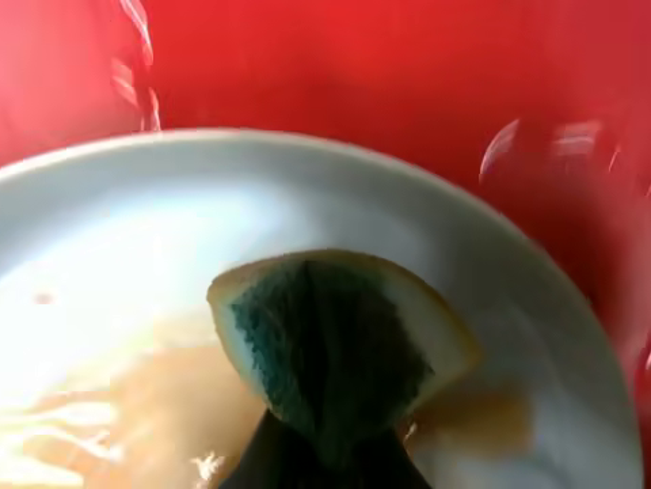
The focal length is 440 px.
The spot at [11, 310] lies at roughly 3.5 inches from the camera.
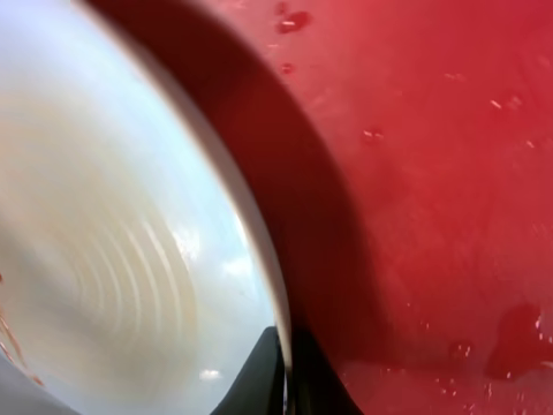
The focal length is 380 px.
The spot at [439, 195] lies at roughly 2.8 inches from the camera.
